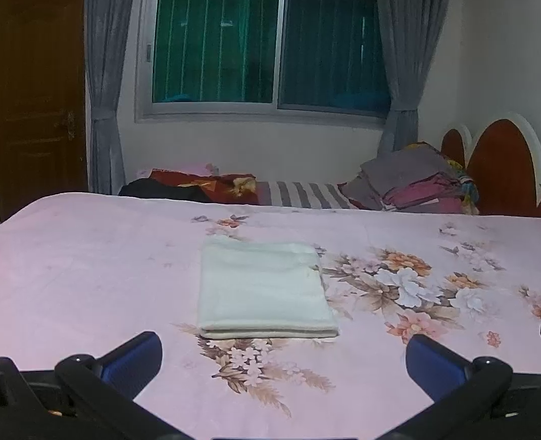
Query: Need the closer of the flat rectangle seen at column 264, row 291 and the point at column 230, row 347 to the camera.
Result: The point at column 230, row 347.
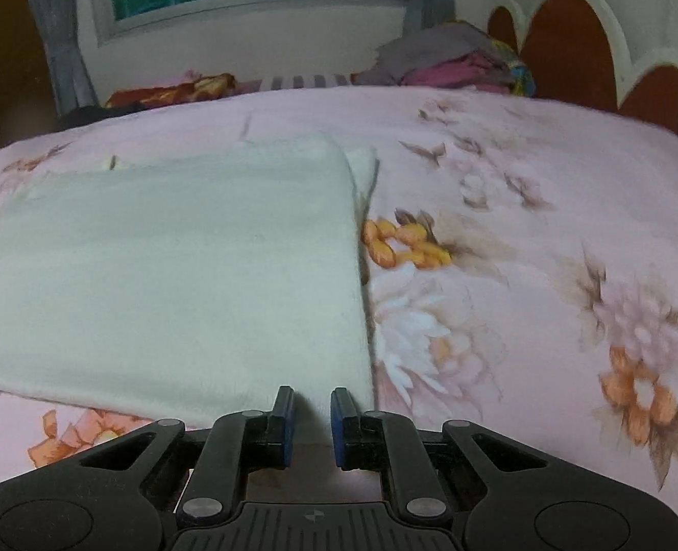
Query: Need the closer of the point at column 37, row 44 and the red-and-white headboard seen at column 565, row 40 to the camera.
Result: The red-and-white headboard seen at column 565, row 40.
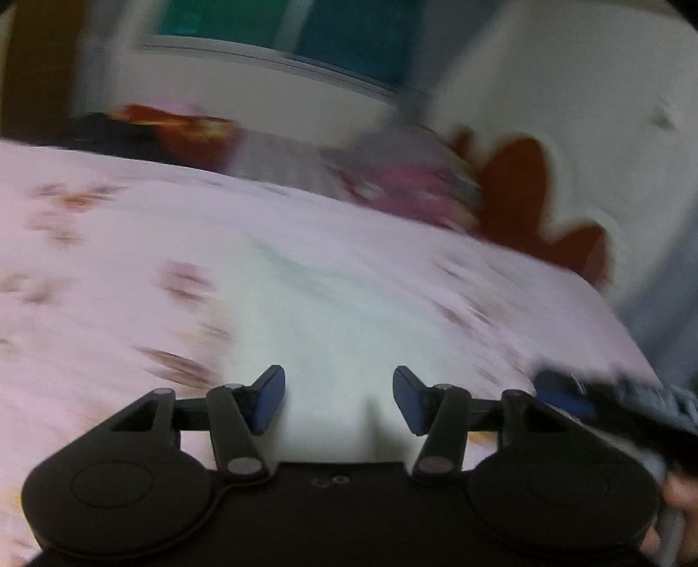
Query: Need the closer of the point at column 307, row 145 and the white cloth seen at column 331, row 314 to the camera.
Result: The white cloth seen at column 331, row 314.
